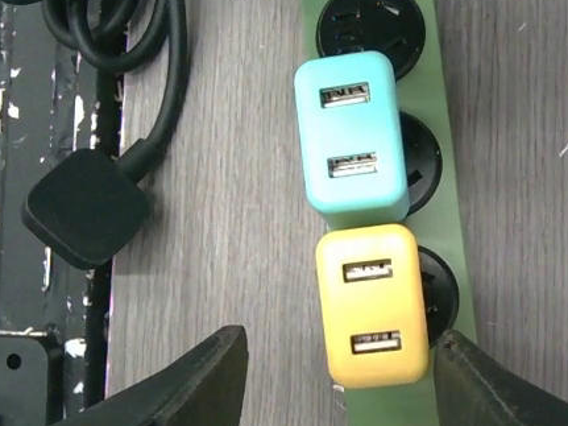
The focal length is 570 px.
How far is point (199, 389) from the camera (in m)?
0.104
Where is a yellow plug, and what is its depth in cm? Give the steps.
Location: (368, 261)
Endpoints: (363, 227), (382, 385)
Size in pixels = sqrt((382 - 363)^2 + (385 - 227)^2) = 159 px
True size ≈ 3.9 cm
Distance from the camera = focal length * true size / size in pixels = 570 * 3.9 / 159 = 14.0 cm
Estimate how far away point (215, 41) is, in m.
0.227
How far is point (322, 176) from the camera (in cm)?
14.2
